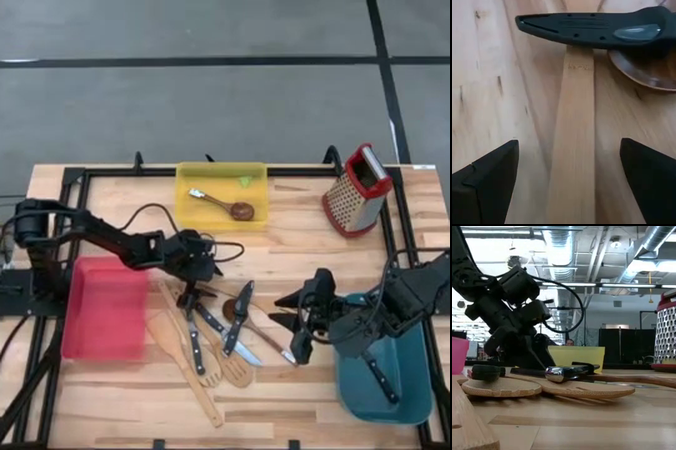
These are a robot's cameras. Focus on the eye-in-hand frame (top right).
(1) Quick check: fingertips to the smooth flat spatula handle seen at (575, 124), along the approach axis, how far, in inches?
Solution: Around 0.5 inches
